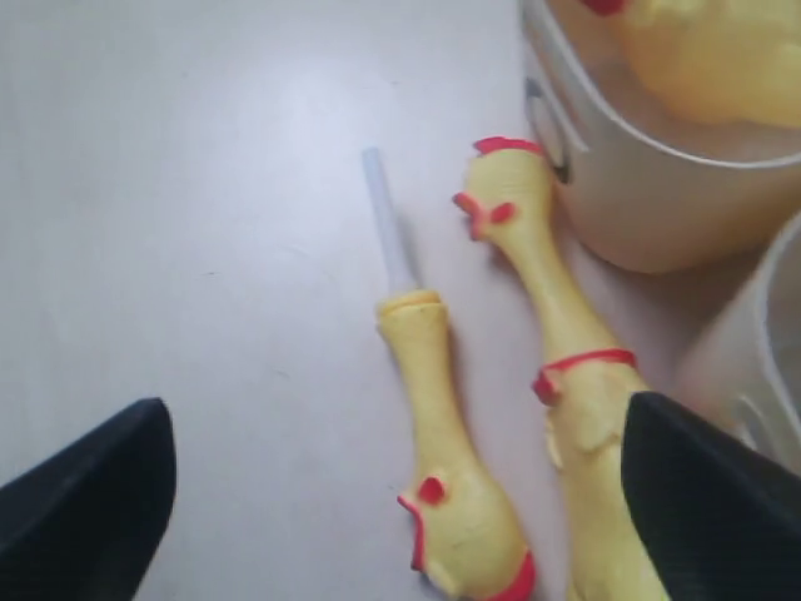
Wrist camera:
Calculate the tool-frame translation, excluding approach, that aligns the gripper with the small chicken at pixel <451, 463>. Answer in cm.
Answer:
2.6 centimetres right, 11.8 centimetres down
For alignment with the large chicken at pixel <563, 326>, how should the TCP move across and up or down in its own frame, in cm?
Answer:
8.0 centimetres right, 5.3 centimetres down
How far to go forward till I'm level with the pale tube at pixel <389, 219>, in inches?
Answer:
10.8 inches
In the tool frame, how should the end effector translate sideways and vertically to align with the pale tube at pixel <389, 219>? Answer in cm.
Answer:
0.4 centimetres left, 3.0 centimetres down
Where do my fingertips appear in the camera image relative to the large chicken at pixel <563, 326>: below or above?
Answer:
below
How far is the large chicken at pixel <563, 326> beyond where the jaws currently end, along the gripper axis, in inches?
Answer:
6.6 inches
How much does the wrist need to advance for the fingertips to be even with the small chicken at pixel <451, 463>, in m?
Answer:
0.149 metres
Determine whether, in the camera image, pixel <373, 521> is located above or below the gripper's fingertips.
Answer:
below
